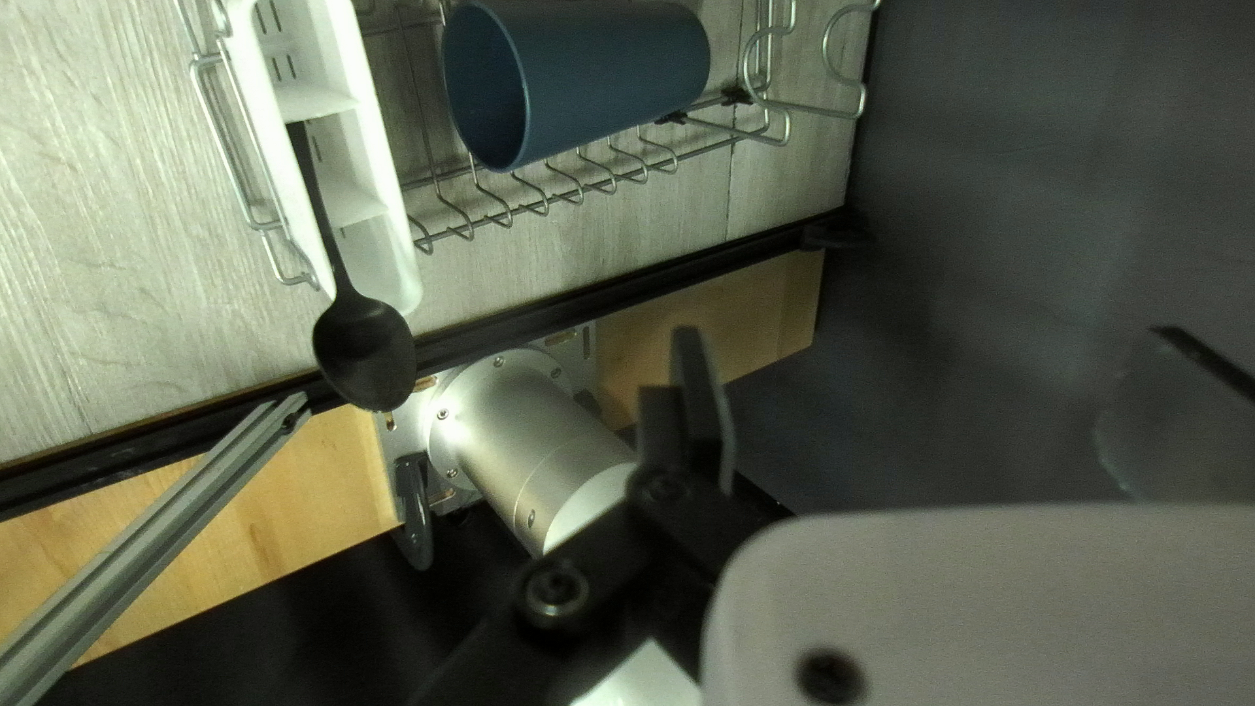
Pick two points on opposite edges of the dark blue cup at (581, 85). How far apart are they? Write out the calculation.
Real size ~ 15.8 cm
Opposite edges: (445, 85), (704, 85)
Size in pixels = 704 - 445 = 259 px
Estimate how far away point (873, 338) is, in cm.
75.3
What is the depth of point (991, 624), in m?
0.071
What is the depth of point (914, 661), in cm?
6.8
